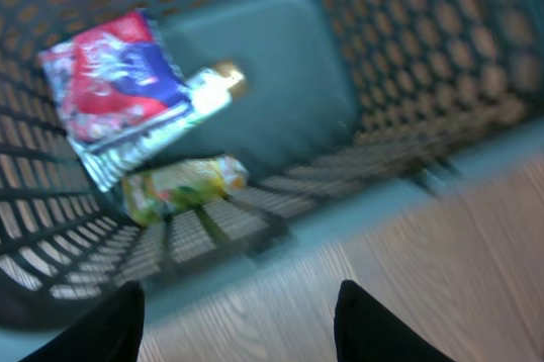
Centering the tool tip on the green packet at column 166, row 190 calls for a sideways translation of 2.8in left.
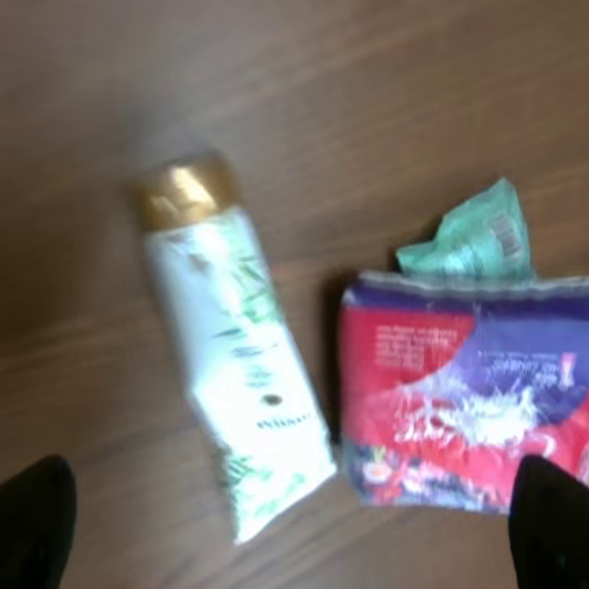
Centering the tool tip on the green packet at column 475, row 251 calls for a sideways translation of 4.3in right.
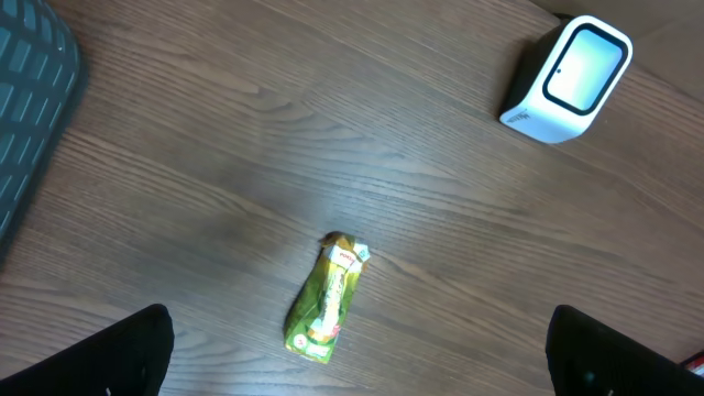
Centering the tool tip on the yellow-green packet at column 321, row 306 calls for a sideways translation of 1.4in left.
